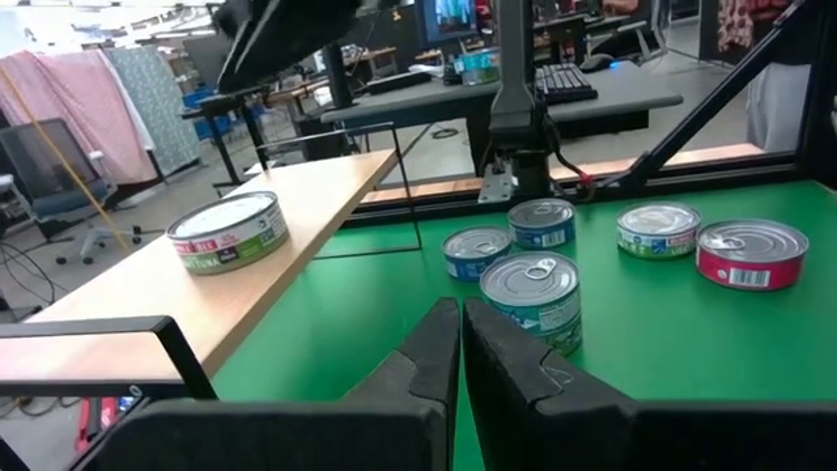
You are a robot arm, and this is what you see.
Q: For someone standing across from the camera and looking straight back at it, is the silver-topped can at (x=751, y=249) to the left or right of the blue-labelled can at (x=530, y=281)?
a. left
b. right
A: a
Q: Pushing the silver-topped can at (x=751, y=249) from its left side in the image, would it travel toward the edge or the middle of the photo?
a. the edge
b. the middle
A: a
